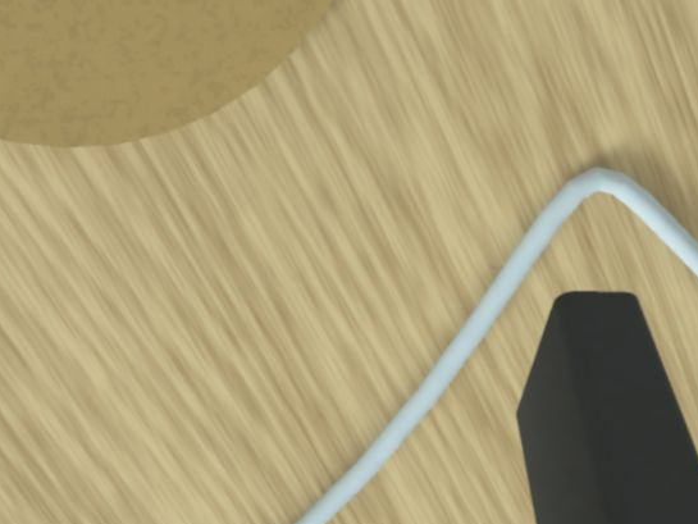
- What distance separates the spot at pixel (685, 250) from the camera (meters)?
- Approximately 0.188 m
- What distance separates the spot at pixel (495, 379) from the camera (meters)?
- Approximately 0.196 m
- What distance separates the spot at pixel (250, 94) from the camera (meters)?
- Approximately 0.170 m
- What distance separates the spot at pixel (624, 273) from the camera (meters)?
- Approximately 0.193 m
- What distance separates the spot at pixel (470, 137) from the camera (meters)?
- Approximately 0.179 m
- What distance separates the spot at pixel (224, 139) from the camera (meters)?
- Approximately 0.172 m
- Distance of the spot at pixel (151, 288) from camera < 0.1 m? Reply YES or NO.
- NO
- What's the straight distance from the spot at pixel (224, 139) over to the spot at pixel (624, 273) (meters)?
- Approximately 0.081 m
